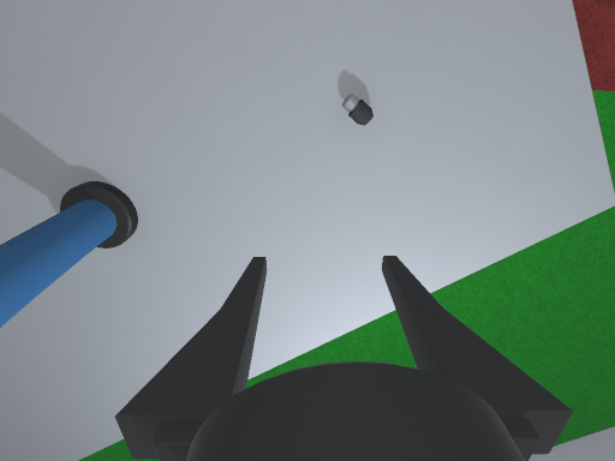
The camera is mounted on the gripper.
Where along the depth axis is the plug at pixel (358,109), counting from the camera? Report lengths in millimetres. About 347 mm
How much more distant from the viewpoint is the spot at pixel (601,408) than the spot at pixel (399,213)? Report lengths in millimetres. About 1392 mm
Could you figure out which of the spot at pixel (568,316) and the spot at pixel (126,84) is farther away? The spot at pixel (568,316)
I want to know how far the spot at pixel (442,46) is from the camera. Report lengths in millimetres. About 341 mm
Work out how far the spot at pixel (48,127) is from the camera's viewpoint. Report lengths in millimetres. About 374 mm
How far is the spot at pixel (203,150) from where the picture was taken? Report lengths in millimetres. About 387 mm
